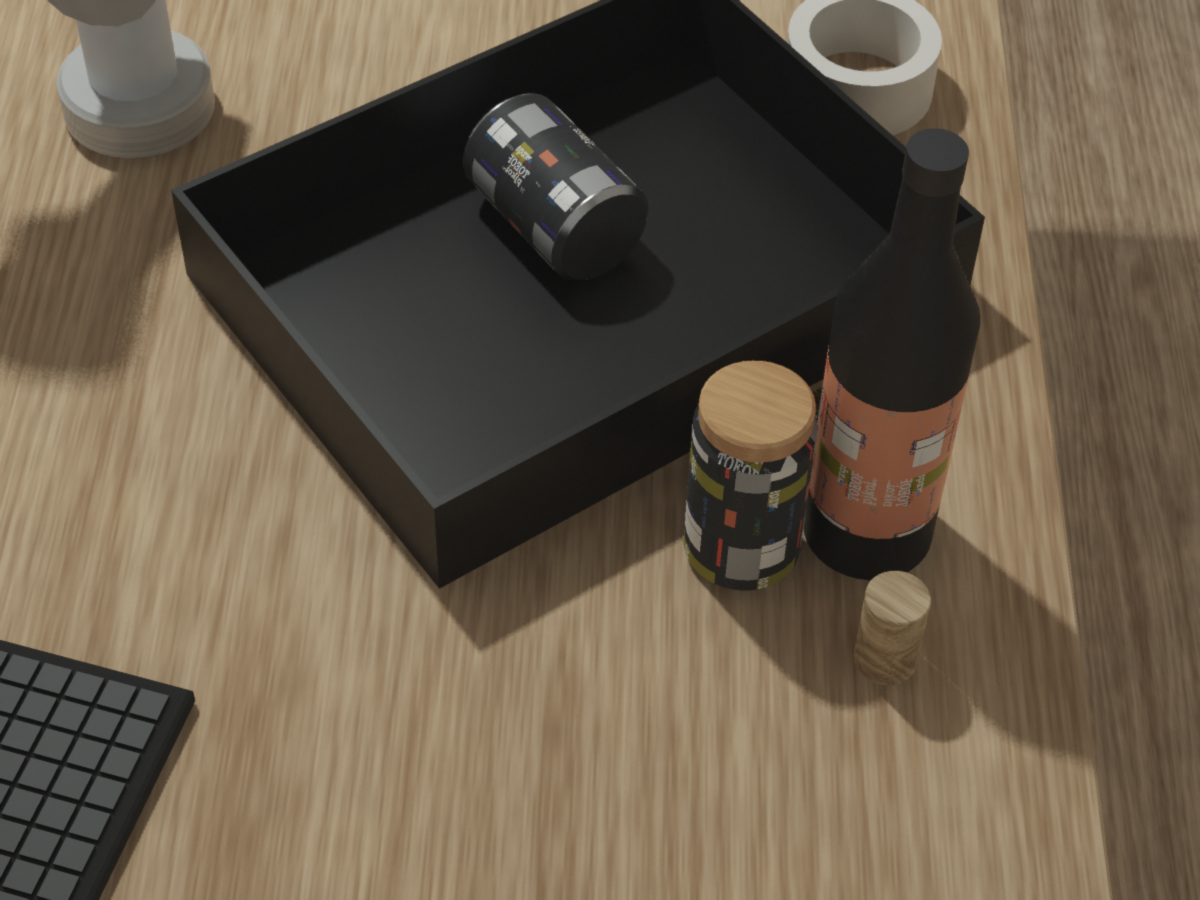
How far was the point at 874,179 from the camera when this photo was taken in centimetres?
143.2

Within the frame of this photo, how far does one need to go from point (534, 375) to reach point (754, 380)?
211 millimetres

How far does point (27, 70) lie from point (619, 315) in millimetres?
469

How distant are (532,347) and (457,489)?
188 mm

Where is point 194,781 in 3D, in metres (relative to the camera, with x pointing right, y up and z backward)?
(-0.217, -0.177, -1.181)

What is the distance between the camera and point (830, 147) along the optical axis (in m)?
1.460

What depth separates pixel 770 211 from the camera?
1.458 m

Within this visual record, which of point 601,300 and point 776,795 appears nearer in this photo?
point 776,795

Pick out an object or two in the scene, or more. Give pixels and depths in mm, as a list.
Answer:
- jar (749, 475): 1179 mm

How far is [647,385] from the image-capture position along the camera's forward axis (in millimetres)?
1360

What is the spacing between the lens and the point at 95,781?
116.1cm

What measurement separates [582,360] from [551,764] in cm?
28.9

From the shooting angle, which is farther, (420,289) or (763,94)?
(763,94)

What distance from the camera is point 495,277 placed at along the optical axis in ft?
4.645

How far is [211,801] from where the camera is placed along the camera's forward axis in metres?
1.174

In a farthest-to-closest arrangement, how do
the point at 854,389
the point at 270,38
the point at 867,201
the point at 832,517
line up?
the point at 270,38, the point at 867,201, the point at 832,517, the point at 854,389

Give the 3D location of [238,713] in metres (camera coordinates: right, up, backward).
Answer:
(-0.198, -0.144, -1.209)

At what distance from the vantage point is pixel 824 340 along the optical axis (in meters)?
1.339
